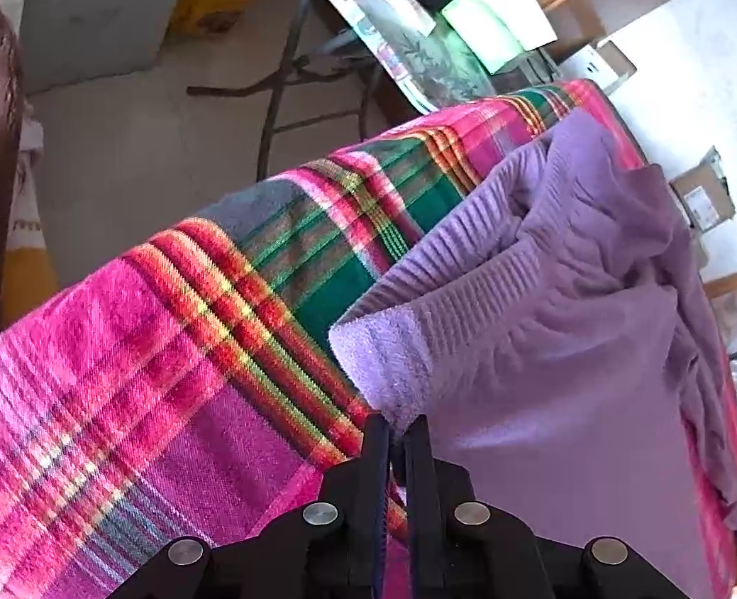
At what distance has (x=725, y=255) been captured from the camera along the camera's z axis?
1161 mm

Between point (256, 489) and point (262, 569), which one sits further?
point (256, 489)

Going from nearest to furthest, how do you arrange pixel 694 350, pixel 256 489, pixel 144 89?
1. pixel 256 489
2. pixel 694 350
3. pixel 144 89

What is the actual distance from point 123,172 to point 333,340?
2.885ft

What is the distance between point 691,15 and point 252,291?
1665mm

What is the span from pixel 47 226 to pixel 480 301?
0.856m

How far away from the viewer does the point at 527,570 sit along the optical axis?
5.9 centimetres

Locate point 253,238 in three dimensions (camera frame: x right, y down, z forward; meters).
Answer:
(-0.039, -0.021, 0.144)

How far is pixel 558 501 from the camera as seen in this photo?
0.169 meters

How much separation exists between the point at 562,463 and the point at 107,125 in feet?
3.361

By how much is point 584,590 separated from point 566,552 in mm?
10

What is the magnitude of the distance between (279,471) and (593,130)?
29.2cm

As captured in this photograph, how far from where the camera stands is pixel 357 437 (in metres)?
0.145

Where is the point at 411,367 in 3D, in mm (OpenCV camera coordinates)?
(14, 22, 136)

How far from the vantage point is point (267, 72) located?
1.087 m

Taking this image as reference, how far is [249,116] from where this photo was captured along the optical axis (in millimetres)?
1010

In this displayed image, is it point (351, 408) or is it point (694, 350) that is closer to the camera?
point (351, 408)

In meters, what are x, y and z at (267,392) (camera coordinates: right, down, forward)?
(-0.032, 0.029, 0.131)

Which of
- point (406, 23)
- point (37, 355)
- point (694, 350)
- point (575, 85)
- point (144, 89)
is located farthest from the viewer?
point (144, 89)

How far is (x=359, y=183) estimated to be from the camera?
0.177 metres

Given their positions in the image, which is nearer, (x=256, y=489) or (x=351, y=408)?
(x=256, y=489)

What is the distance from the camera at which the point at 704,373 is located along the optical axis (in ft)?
1.127

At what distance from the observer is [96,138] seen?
77.0 centimetres
